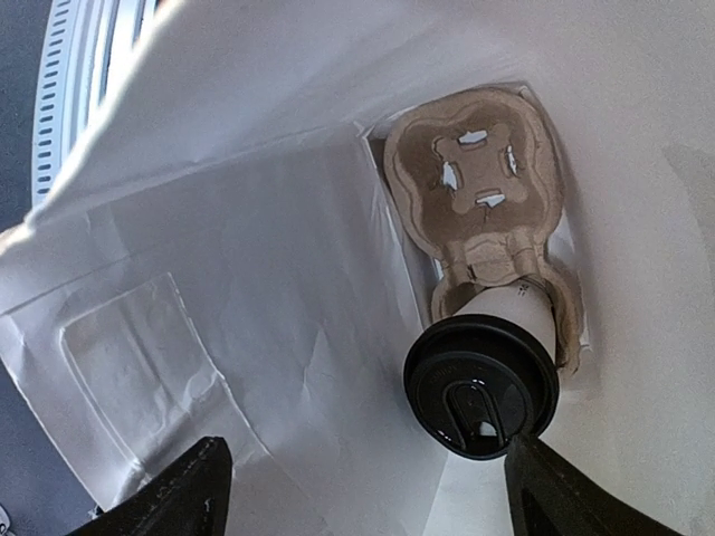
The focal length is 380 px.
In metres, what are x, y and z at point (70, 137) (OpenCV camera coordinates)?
(-0.257, -0.112, 0.251)

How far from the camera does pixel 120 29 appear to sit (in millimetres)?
240

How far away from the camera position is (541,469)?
0.076 metres

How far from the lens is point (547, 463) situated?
75mm

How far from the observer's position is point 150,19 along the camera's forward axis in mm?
243

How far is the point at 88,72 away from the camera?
24.3 centimetres

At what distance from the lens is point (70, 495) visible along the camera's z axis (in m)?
0.308

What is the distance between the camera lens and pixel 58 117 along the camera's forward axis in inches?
9.70

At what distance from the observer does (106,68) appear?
24.6 centimetres

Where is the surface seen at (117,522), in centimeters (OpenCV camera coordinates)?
(-4.8, 5.0, 5.1)

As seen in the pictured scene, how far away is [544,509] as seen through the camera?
7.3 centimetres
